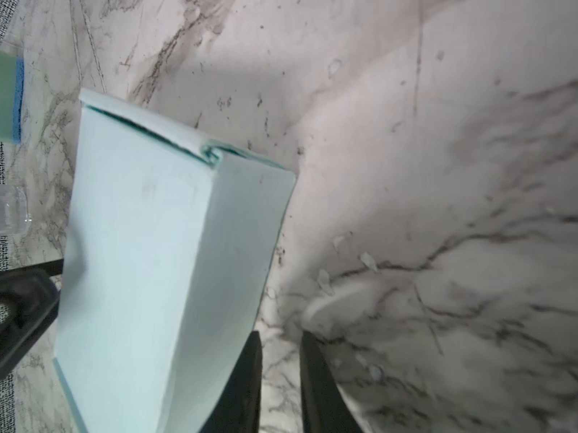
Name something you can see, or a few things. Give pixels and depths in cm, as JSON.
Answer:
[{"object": "teal sponge", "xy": [2, 98], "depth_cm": 31.2}]

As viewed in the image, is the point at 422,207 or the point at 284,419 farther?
the point at 284,419

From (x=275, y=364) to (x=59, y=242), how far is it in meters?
0.29

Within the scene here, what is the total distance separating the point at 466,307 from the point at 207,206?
8.0 cm

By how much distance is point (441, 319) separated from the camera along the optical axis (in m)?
0.08

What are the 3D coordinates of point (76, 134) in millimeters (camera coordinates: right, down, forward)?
(-206, -75, 225)

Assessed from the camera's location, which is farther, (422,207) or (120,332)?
(120,332)

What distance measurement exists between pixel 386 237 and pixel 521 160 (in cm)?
3.9

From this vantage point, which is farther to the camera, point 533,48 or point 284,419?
point 284,419

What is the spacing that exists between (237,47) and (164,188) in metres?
0.08

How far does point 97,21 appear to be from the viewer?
19.3 cm

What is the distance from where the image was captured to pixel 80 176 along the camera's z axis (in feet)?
0.39

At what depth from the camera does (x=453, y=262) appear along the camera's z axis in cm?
7.3

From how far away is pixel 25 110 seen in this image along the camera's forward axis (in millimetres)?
318

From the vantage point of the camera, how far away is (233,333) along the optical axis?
4.00 inches

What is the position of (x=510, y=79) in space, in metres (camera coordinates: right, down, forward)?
(0.059, -0.034, 0.065)

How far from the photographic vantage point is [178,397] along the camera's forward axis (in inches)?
3.45

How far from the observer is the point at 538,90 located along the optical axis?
0.204ft
